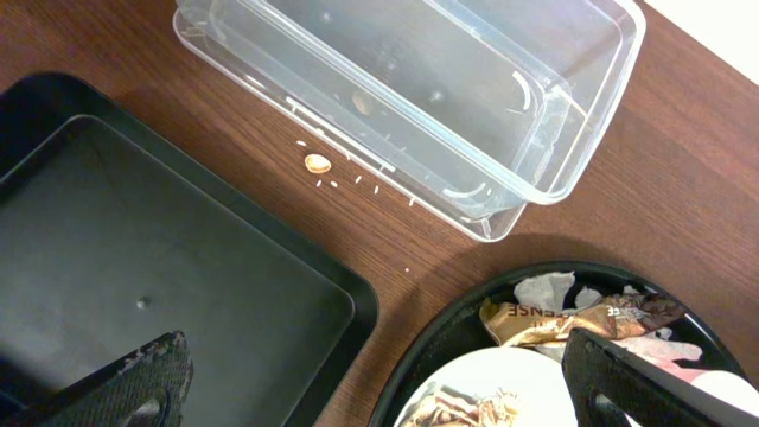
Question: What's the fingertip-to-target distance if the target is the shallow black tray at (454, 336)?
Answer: roughly 22.0 centimetres

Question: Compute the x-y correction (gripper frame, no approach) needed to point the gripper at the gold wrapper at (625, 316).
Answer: 18.3 centimetres right; 12.1 centimetres down

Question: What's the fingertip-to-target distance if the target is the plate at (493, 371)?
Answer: roughly 22.5 centimetres

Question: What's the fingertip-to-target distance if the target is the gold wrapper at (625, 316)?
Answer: roughly 26.7 centimetres

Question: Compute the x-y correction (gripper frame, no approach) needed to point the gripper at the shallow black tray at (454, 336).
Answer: 5.8 centimetres right; 14.4 centimetres down

